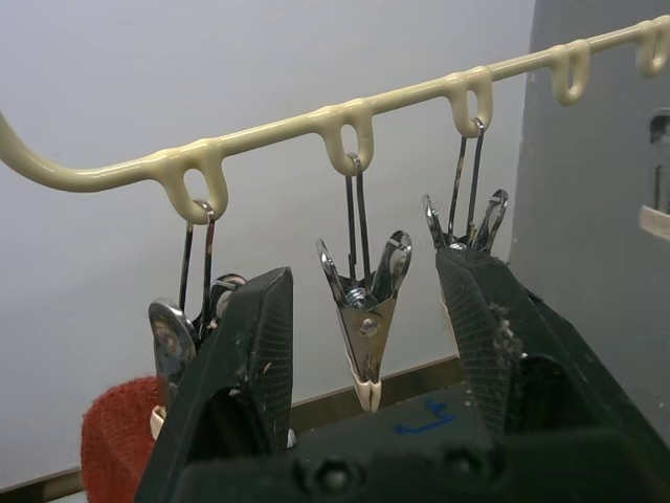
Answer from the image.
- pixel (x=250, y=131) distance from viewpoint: 0.13m.
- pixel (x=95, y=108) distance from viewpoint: 0.56m.
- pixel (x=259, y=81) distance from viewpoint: 0.61m.
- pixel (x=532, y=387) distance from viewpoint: 0.07m.
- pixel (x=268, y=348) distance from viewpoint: 0.08m.
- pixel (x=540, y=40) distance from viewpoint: 0.68m.
